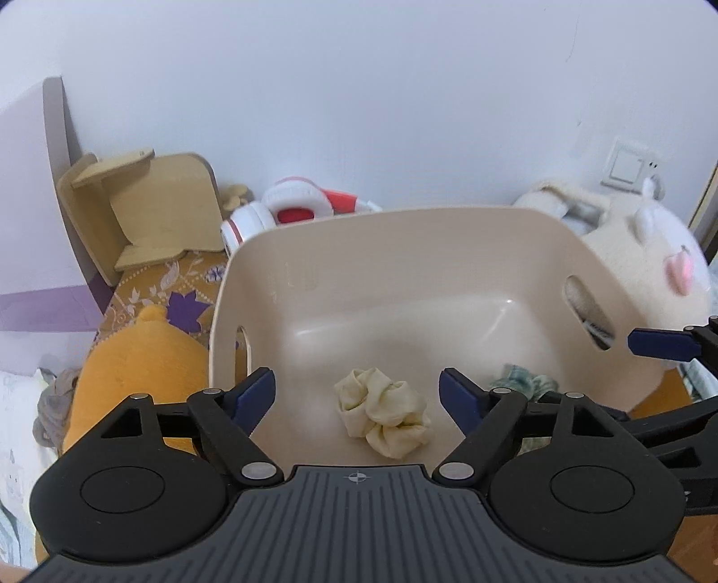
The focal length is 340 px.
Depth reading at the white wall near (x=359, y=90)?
Estimated at 32.4 cm.
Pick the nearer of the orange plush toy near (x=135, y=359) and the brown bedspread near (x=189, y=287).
The orange plush toy, it seems.
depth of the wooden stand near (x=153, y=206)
34.4 cm.
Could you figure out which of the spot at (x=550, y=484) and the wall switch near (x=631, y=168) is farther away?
Farther: the wall switch near (x=631, y=168)
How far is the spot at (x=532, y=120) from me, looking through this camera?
35.2 cm.
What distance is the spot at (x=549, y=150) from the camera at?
The spot at (x=549, y=150) sits about 38.2 cm away.
